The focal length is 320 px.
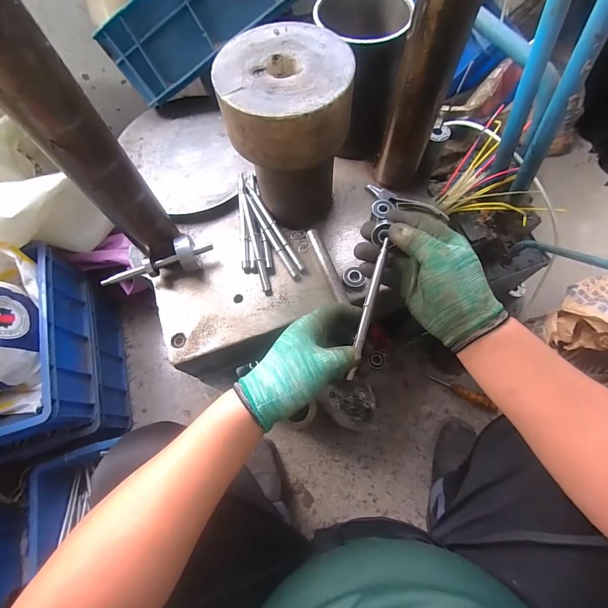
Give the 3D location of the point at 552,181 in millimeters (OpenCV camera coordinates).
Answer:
(883, -437, 1157)

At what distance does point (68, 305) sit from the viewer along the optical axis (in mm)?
740

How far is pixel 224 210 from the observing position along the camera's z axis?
1.728ft

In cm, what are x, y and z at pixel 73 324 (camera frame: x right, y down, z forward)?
(-52.7, 4.7, 74.3)

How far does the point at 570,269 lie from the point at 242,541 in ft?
3.13

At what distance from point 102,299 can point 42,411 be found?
345 mm

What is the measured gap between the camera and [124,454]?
39.2cm

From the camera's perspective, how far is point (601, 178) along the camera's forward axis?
1.05m

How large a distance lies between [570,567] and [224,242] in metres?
0.58

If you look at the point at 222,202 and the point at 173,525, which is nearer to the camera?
the point at 173,525

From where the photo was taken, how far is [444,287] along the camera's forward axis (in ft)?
1.03

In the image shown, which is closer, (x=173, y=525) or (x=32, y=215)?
(x=173, y=525)

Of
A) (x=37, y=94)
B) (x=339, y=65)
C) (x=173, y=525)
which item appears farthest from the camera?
(x=339, y=65)

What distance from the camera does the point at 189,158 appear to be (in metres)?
0.55

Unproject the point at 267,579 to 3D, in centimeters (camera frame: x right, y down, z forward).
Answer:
(-4.2, 31.5, 37.1)

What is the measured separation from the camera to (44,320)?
65.2 centimetres

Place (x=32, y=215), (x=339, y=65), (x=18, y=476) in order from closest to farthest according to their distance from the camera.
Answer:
(x=339, y=65), (x=32, y=215), (x=18, y=476)

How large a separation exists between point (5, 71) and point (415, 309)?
40.3 cm

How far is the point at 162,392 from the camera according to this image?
0.84 metres

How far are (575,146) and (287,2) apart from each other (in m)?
1.16

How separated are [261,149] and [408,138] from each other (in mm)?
233

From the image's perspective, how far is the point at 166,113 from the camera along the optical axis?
0.60 m

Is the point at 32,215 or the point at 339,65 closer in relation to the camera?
the point at 339,65
